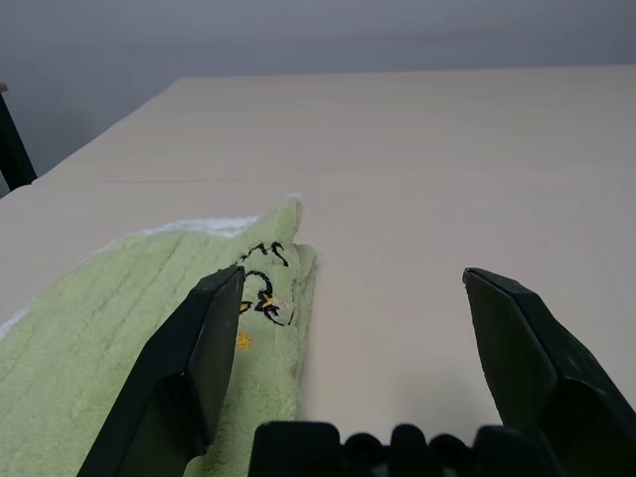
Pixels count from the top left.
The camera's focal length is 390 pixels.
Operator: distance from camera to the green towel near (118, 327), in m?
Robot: 0.163
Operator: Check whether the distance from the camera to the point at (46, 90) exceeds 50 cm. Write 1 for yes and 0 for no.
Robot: 1
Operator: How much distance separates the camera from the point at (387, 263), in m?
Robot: 0.276
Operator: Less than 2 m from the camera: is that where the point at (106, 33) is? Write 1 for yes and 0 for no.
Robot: 1
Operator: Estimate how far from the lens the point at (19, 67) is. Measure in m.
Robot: 1.036
